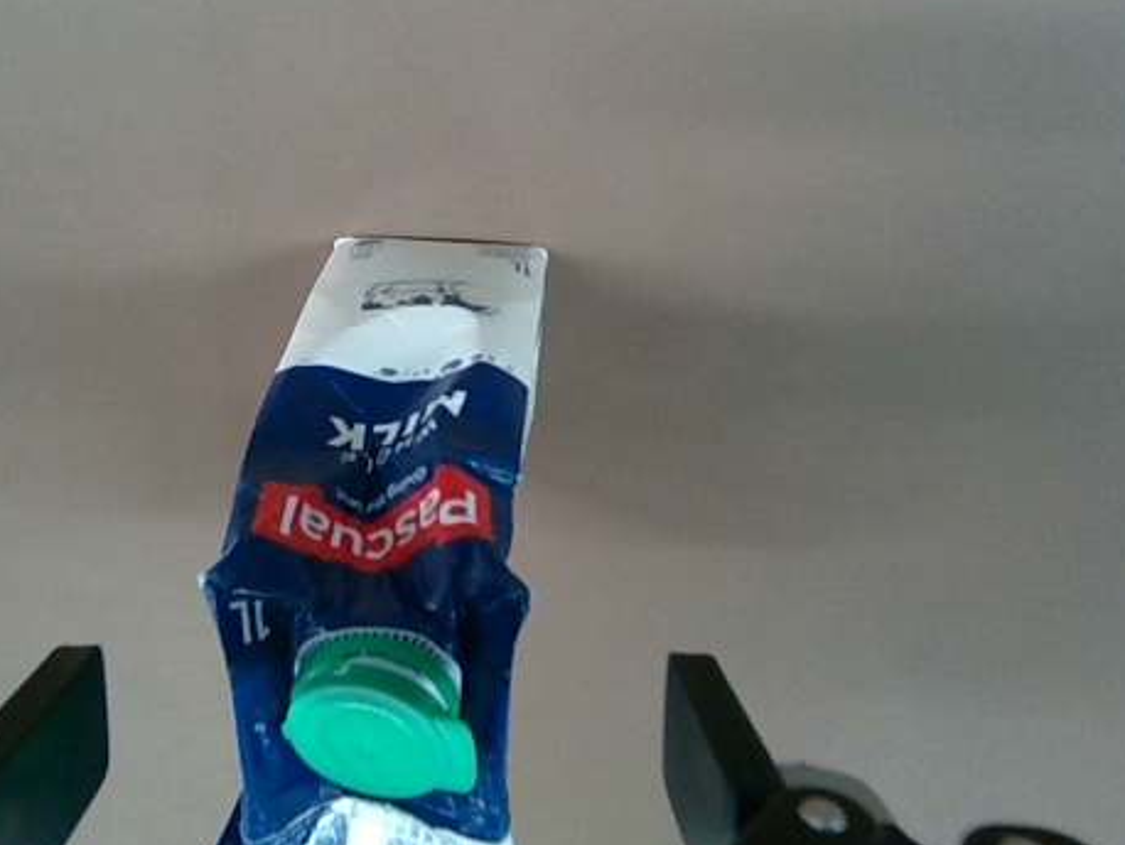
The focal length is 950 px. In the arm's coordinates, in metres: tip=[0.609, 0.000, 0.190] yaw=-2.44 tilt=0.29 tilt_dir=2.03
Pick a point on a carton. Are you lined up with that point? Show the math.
Carton: at (391, 499)
Spot straight below the gripper: (395, 676)
Offset right in the image ≈ -0.005 m
Offset up in the image ≈ 0.012 m
Image right, in the arm's axes = (cos(yaw), sin(yaw)) = (cos(-2.44), sin(-2.44)) = (-0.764, -0.645)
Image up, in the arm's axes = (-sin(yaw), cos(yaw)) = (0.645, -0.764)
Move = offset right · image right + offset up · image up = -0.005 · (-0.764, -0.645) + 0.012 · (0.645, -0.764) = (0.012, -0.006) m
New position = tip + move = (0.609, 0.000) + (0.012, -0.006) = (0.621, -0.006) m
Distance to move = √(0.012² + (-0.006)²) = 0.013 m
Lined up (within 0.02 m)? 0.013 < 0.02, so yes
